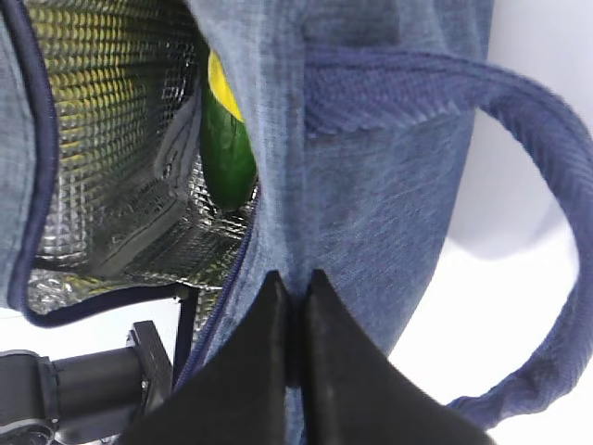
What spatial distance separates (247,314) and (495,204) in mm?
158

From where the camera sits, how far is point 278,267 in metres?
0.11

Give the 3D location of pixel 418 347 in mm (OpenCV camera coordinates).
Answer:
(66, 78, 251)

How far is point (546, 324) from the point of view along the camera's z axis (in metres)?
0.20

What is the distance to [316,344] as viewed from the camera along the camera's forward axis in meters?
0.08

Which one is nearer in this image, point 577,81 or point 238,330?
point 238,330

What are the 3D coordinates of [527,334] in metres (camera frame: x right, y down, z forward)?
(0.101, 0.057, 0.203)

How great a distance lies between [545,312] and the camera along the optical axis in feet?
0.64

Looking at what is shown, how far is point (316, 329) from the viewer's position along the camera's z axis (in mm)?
88

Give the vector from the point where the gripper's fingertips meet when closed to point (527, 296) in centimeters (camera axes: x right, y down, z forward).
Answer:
(10.2, 1.5, 8.1)

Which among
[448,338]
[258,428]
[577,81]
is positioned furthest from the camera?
[448,338]

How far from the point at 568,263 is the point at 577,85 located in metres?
0.07

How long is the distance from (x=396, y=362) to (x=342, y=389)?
0.703ft

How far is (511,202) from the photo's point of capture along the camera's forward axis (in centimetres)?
20.6

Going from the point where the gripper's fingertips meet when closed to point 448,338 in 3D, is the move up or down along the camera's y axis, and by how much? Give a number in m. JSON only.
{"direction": "down", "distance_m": 0.043}

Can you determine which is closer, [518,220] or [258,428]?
[258,428]

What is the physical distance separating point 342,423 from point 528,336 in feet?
0.57

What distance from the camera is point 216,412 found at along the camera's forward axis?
6.3 cm

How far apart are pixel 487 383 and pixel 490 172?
0.330 ft

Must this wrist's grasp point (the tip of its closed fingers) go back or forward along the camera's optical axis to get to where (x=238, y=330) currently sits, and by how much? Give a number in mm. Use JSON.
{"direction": "back", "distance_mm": 34}

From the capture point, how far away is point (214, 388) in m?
0.07

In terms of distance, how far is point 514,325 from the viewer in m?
0.21

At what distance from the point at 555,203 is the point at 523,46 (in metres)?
0.07

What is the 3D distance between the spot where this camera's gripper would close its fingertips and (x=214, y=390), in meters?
0.05

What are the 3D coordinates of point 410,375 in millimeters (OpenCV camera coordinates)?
(63, 96, 258)

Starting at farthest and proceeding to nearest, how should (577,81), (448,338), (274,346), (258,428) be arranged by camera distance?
(448,338) → (577,81) → (274,346) → (258,428)
